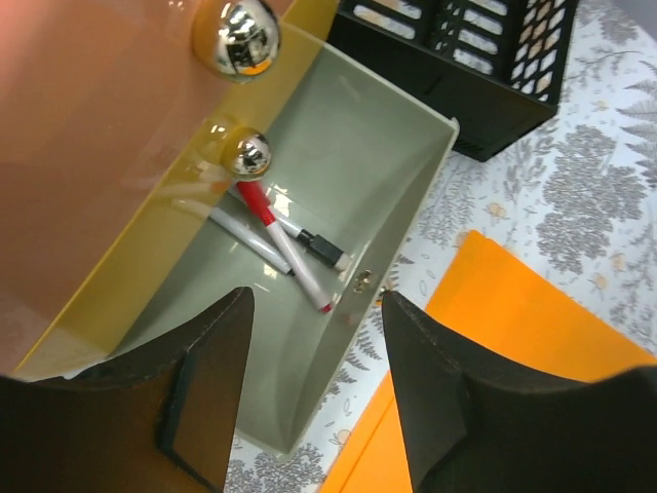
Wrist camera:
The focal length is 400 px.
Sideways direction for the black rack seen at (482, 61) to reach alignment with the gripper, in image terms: left.
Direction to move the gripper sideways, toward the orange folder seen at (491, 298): right.
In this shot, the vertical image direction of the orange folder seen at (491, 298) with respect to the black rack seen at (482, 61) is down.
